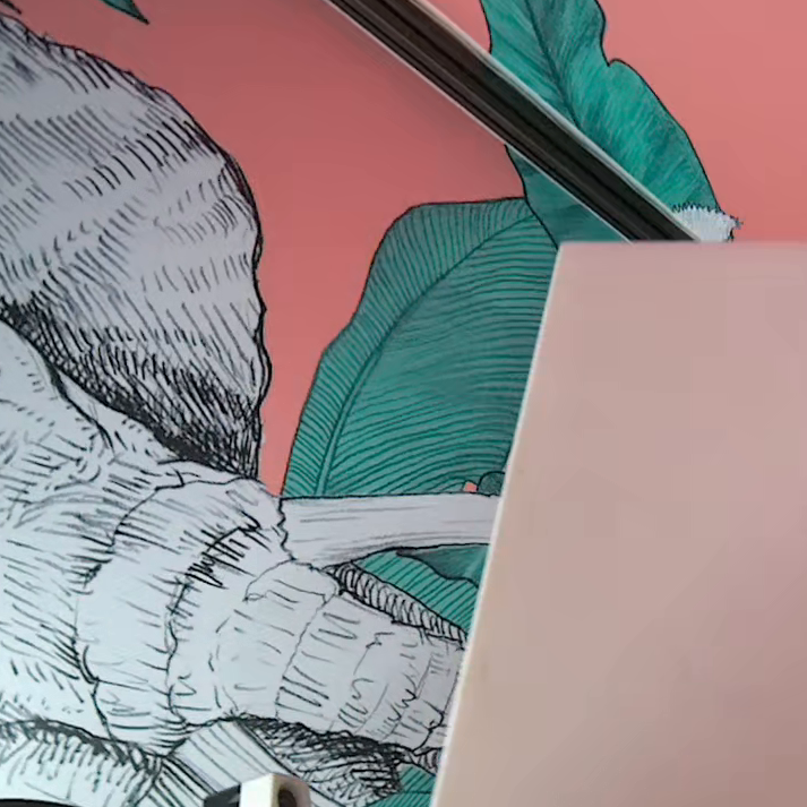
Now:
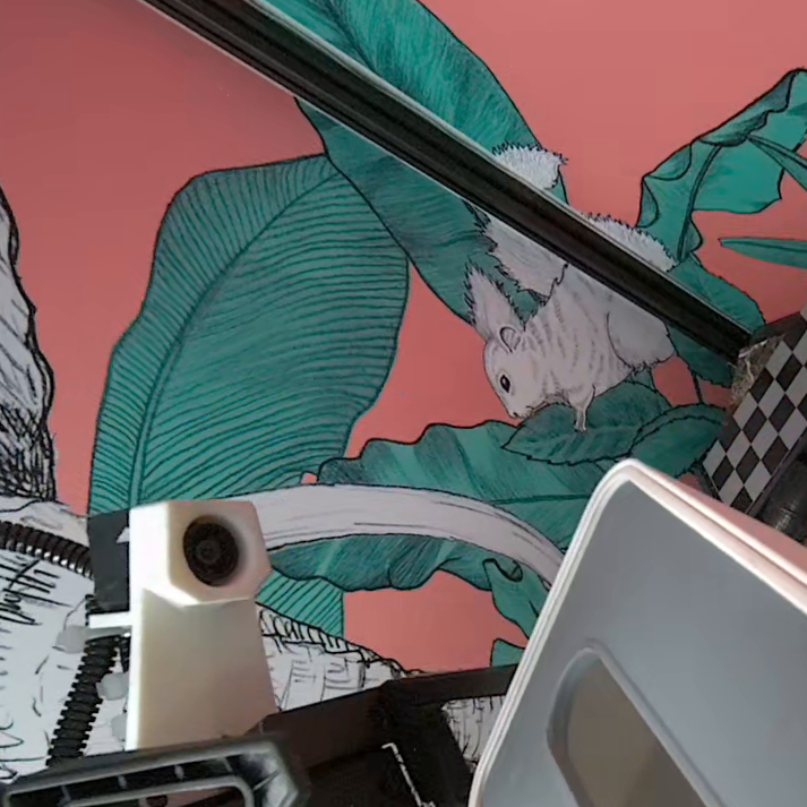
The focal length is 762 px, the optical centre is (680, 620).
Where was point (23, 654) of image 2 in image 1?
[208, 613]
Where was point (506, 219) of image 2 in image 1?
hidden
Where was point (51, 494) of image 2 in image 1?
[254, 473]
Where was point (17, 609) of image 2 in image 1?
[210, 572]
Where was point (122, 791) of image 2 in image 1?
moved
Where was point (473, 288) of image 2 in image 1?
hidden
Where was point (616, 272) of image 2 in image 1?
hidden
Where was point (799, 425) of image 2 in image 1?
out of view
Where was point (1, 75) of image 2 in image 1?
[271, 106]
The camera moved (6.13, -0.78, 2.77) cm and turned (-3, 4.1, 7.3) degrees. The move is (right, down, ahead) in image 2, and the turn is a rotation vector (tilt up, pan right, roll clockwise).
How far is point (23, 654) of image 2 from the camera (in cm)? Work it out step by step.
Match in image 1: (208, 613)
Lens distortion: small
Without the rotation = (208, 613) rotated by (3, -4.1, -7.3) degrees = (130, 638)
Parallax in x = 130 - 23 = 107 px
Pixels from centre = 130 - 680 = -550 px
Depth = (focal length * move right - pixels from centre * move ahead) / parallax = (762 * 6.13 - (-550) * 2.77) / 107 = (4671.06 - (-1523.5)) / 107 = 6194.56 / 107 = 57.9 cm
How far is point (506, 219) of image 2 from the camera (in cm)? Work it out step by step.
Match in image 1: hidden, so can't triangulate
Depth: about 74.5 cm
